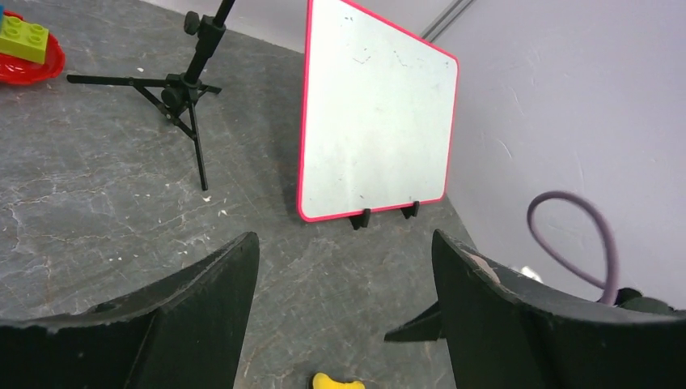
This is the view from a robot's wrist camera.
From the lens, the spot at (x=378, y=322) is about 49.5 centimetres away.
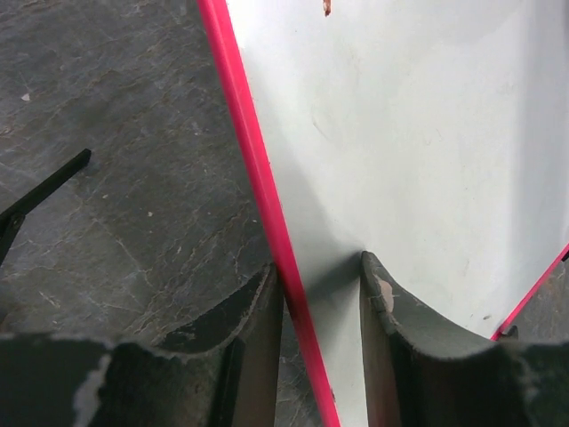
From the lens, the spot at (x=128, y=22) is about 27.8 centimetres away.
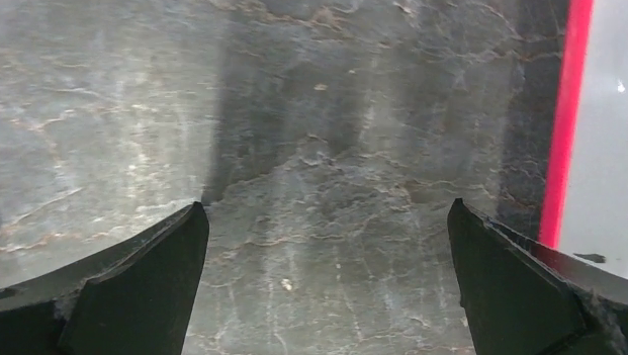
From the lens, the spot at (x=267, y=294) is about 16.7 centimetres away.
